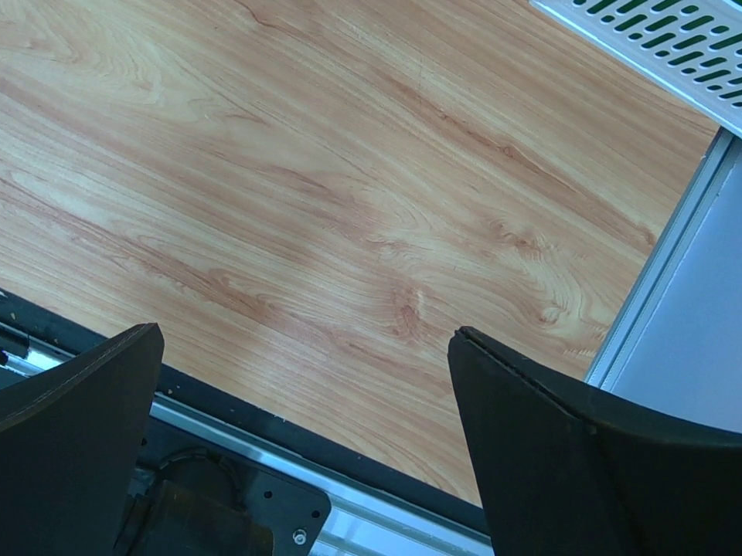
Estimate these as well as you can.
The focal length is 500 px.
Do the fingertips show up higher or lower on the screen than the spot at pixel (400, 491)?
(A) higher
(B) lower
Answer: (A) higher
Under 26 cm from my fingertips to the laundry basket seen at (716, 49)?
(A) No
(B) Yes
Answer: (A) No
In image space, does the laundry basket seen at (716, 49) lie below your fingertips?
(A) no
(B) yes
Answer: (A) no
